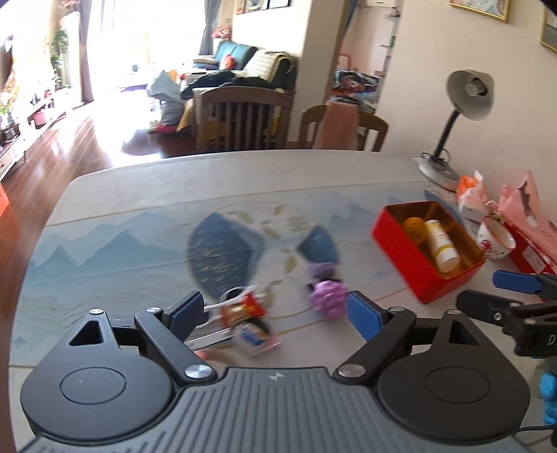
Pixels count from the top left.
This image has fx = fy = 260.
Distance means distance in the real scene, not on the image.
### Pixel <485, 277> and pixel <106, 99>: distance?
approx 4.92m

### Checking: how far is pixel <171, 27> from pixel <177, 55>?
0.56m

### Report the depth value at pixel <485, 277>.
Maybe 0.43m.

### Straight-line distance, pixel <246, 255> to pixel <197, 42>?
~4.67m

